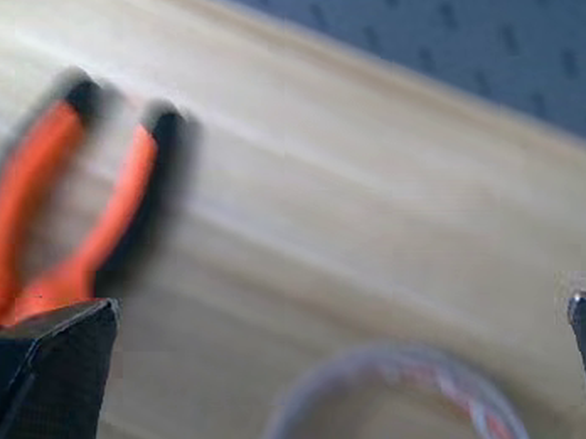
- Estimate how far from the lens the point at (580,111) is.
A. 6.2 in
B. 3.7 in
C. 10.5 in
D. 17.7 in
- C. 10.5 in
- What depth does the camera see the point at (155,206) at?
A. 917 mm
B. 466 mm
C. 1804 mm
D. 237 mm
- D. 237 mm
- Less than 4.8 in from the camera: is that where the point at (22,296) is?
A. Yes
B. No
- B. No
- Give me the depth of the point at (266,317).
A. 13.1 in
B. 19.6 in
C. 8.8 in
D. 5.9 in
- C. 8.8 in
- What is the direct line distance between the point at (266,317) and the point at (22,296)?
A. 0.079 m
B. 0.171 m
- A. 0.079 m
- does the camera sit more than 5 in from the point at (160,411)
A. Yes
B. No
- A. Yes
